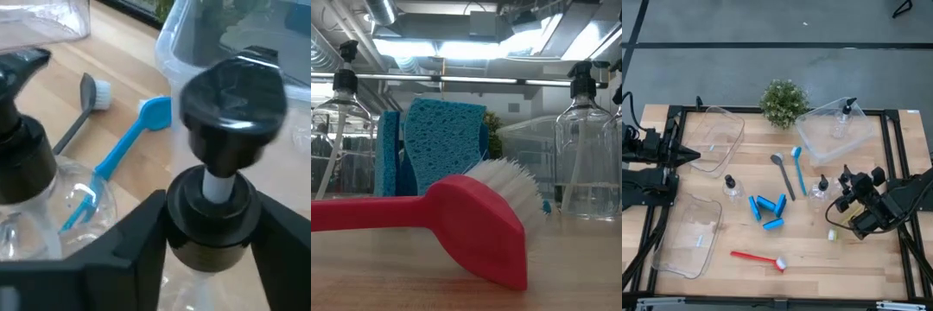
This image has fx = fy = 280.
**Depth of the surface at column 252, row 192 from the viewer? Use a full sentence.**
Seen from the camera, the surface at column 252, row 192 lies at a depth of 8.7 centimetres.

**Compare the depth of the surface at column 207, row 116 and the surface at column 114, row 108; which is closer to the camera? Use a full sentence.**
The surface at column 207, row 116 and the surface at column 114, row 108 differ in depth, and the closer of them is the surface at column 207, row 116.

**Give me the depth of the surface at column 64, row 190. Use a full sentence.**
The depth of the surface at column 64, row 190 is 13.6 centimetres.

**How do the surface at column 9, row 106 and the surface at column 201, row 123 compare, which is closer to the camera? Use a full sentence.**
Of the surface at column 9, row 106 and the surface at column 201, row 123, the camera is closer to the surface at column 201, row 123.

